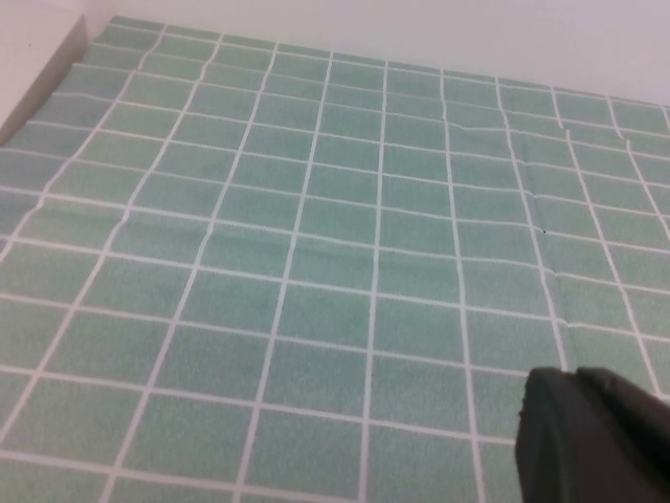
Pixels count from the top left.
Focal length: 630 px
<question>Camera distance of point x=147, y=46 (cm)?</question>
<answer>approx. 56.3 cm</answer>
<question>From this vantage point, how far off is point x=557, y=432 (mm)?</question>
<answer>approx. 90 mm</answer>
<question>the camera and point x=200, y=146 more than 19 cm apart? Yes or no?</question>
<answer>yes</answer>
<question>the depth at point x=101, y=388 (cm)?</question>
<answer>approx. 29.3 cm</answer>
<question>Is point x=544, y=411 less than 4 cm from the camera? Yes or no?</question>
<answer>no</answer>
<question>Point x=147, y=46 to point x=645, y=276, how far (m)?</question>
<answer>approx. 0.440 m</answer>
